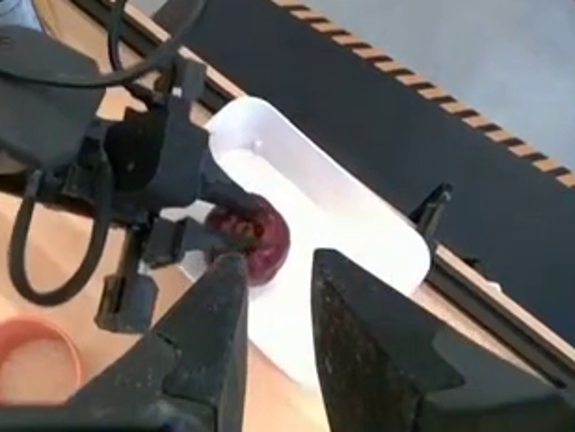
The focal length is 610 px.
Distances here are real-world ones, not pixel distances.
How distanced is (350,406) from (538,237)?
1.46 meters

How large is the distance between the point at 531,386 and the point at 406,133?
144.7 centimetres

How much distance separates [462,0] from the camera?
5.406 ft

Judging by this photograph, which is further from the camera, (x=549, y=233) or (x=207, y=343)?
(x=549, y=233)

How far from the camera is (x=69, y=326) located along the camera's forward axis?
0.48 m

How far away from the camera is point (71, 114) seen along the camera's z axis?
0.29 meters

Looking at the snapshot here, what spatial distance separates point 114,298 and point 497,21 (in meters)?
1.55

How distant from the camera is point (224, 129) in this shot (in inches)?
18.78

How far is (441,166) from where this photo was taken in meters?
1.46

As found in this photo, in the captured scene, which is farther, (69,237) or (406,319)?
(69,237)

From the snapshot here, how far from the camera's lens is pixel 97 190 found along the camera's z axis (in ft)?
1.08

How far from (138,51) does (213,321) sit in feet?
1.74

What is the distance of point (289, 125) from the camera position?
471 mm

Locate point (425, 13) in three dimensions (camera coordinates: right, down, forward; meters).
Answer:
(0.359, -0.536, 1.622)

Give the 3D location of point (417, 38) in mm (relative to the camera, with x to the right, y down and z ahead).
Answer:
(332, -463, 1593)

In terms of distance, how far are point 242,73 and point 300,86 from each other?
0.14m

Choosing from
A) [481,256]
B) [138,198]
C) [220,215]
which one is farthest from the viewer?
[481,256]

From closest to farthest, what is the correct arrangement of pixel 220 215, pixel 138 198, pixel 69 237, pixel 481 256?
pixel 138 198, pixel 220 215, pixel 69 237, pixel 481 256

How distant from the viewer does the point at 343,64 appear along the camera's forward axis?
1512 millimetres

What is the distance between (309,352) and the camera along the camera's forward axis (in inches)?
17.65

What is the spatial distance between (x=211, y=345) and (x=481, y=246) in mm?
1404

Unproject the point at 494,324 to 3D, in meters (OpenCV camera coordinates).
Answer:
(0.165, 0.087, 0.516)

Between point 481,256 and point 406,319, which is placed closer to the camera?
point 406,319
